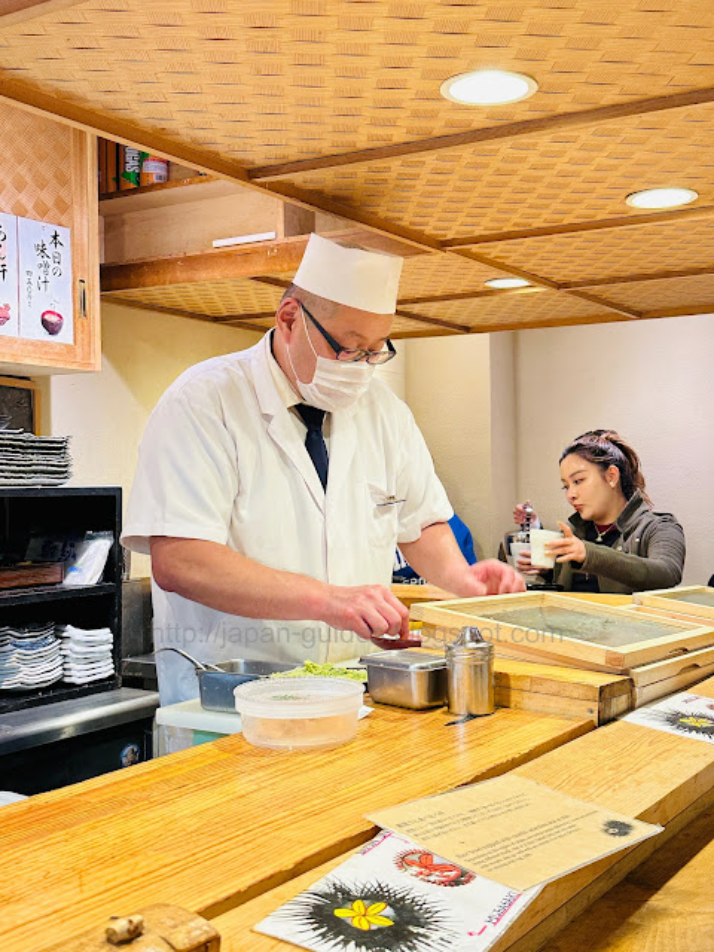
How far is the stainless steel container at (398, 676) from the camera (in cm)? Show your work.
Edge pixels: (366, 679), (447, 679)
True span ≈ 15.1 cm
Apparent span = 447 − 366 = 81 px
Focal length ≈ 970 px
Distance = focal length × true span ÷ apparent span = 970 × 15.1 ÷ 81 = 180.8 cm
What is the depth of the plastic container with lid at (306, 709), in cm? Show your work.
Edge pixels: (235, 705), (363, 705)
True span ≈ 20.6 cm
Apparent span = 363 − 235 = 128 px
Distance = focal length × true span ÷ apparent span = 970 × 20.6 ÷ 128 = 156.1 cm
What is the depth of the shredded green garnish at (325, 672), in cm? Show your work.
Edge pixels: (271, 674), (367, 680)
True span ≈ 18.9 cm
Apparent span = √((367 − 271)² + (680 − 674)²) = 96 px
Distance = focal length × true span ÷ apparent span = 970 × 18.9 ÷ 96 = 191.0 cm
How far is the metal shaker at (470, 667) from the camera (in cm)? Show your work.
Edge pixels: (468, 626), (471, 718)
True span ≈ 16.7 cm
Apparent span = √((471 − 468)² + (718 − 626)²) = 92 px
Distance = focal length × true span ÷ apparent span = 970 × 16.7 ÷ 92 = 176.1 cm
